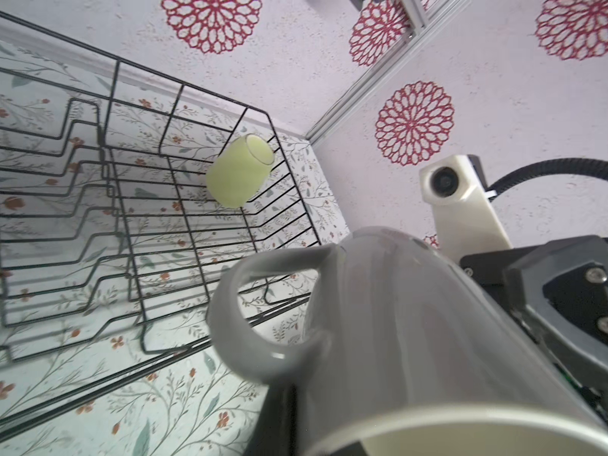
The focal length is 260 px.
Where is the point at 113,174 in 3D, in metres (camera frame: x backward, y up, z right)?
(-0.356, 0.069, -0.265)

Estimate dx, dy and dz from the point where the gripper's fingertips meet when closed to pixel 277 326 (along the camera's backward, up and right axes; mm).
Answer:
(-343, -108, -45)

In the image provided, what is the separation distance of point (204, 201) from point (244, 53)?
323mm

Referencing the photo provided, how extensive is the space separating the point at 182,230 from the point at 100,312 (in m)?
0.143

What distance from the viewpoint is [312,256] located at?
118mm

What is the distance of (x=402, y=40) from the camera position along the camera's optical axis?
0.664m

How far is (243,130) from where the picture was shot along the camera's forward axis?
0.620 metres

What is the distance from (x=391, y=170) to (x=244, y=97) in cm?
44.4

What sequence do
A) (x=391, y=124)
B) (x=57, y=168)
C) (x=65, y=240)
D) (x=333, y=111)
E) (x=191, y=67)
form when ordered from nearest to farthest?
1. (x=65, y=240)
2. (x=57, y=168)
3. (x=191, y=67)
4. (x=391, y=124)
5. (x=333, y=111)

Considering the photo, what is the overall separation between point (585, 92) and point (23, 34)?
95.2 cm

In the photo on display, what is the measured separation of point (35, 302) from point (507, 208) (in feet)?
2.640

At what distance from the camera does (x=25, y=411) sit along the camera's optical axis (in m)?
0.220

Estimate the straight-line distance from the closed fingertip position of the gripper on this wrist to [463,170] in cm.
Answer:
17.2

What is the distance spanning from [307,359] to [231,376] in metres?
0.329

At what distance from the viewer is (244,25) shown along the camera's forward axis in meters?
0.490

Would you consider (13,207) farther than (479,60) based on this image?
No

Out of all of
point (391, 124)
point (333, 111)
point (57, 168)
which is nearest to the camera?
point (57, 168)

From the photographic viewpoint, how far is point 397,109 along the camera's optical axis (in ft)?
2.351

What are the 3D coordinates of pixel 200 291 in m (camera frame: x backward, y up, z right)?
(-0.370, -0.086, -0.150)

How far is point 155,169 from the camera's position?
40.7 cm

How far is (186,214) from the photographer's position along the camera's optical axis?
16.11 inches

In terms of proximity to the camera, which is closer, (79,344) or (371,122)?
(79,344)

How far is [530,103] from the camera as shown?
54.1cm

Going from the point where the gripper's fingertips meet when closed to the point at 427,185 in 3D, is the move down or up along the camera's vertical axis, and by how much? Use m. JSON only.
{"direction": "up", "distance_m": 0.083}

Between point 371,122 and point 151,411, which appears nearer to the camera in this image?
point 151,411

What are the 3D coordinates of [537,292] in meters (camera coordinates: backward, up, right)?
(-0.099, -0.023, 0.091)

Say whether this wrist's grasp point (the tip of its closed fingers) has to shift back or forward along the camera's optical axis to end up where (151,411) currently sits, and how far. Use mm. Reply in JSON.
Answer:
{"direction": "forward", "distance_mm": 183}
